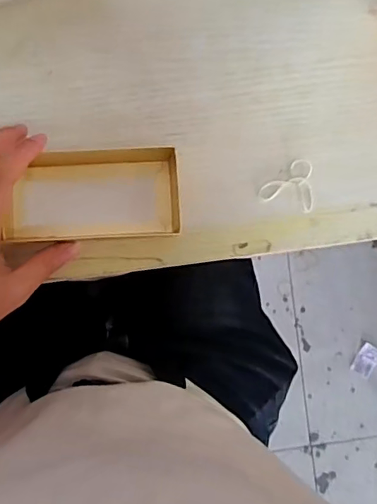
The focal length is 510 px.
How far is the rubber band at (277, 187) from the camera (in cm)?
36.3
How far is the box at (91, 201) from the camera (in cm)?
34.2
